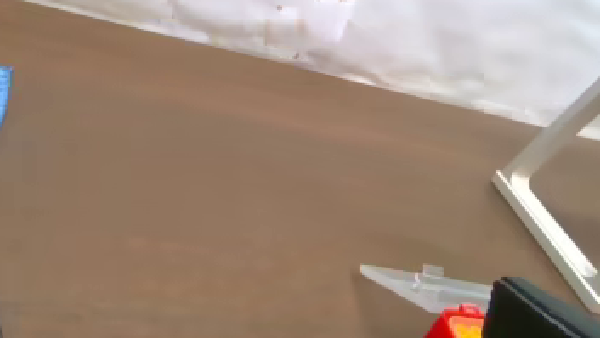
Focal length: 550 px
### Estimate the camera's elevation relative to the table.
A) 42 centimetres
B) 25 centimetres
B

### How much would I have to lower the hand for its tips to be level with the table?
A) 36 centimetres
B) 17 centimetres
B

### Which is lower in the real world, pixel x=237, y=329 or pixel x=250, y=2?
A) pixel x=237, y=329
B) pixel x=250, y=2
A

